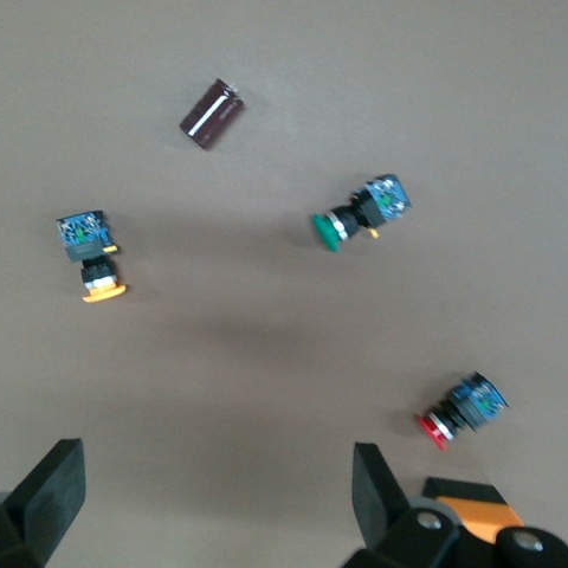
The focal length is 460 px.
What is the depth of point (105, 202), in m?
0.418
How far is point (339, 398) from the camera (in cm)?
46.2
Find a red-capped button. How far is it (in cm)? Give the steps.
Location: (463, 408)
Endpoints: (429, 436), (495, 387)
Size in pixels = sqrt((495 - 429)**2 + (436 - 387)**2) = 82 px
Real size ~ 7.7 cm
Distance = focal length * real size / size in pixels = 460 * 7.7 / 82 = 43.2 cm
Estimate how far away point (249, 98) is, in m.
0.392
